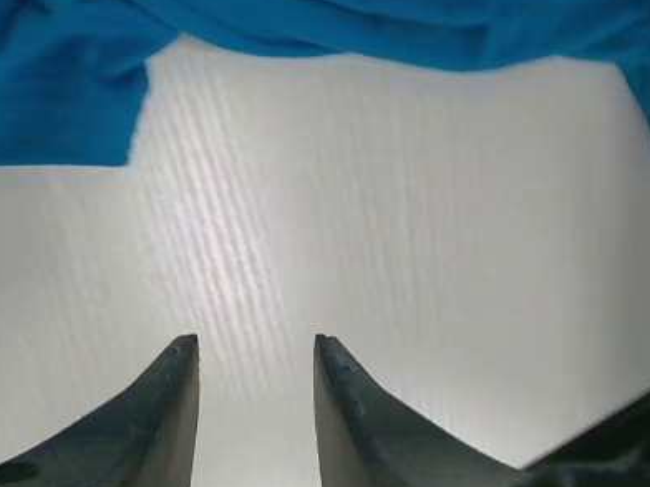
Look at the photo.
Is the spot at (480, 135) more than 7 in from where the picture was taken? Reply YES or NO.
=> YES.
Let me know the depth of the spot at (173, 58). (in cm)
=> About 21.1 cm.
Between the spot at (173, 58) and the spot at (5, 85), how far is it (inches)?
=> About 2.2 in.
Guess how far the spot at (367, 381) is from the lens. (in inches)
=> About 4.4 in.
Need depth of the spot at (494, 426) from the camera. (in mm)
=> About 336 mm.
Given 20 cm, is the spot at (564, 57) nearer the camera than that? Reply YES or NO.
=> NO.
